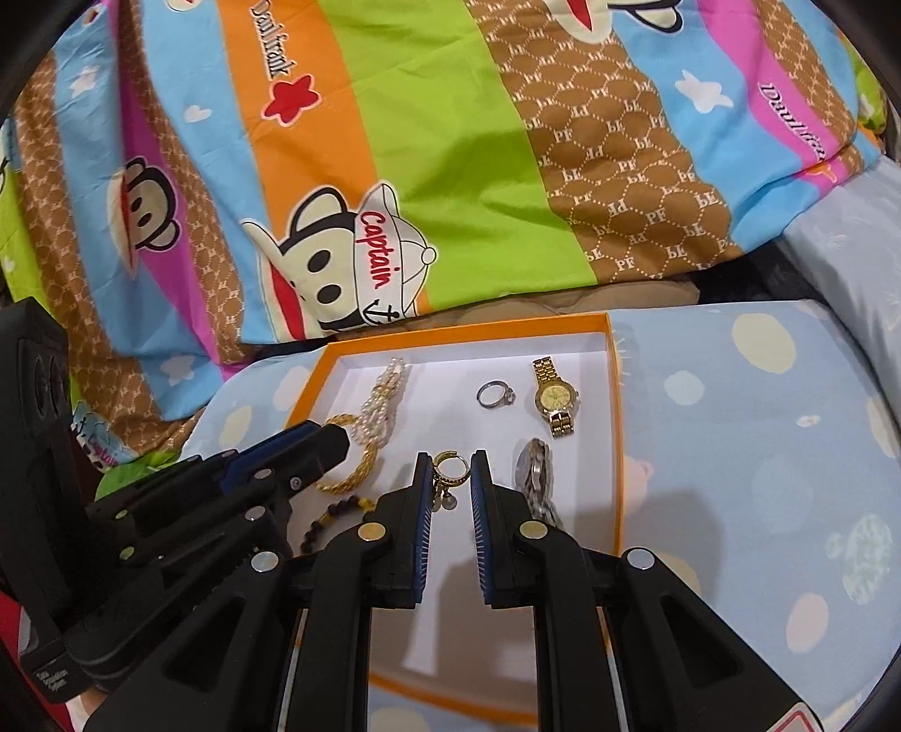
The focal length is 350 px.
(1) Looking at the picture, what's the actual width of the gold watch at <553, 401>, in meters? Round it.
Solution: Maybe 0.02 m.
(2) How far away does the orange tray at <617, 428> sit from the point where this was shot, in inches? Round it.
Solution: Close to 6 in.
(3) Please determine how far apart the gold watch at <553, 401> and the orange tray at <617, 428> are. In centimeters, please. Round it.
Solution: Looks like 4 cm.
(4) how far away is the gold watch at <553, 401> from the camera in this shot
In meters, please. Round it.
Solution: The gold watch at <553, 401> sits about 0.18 m away.
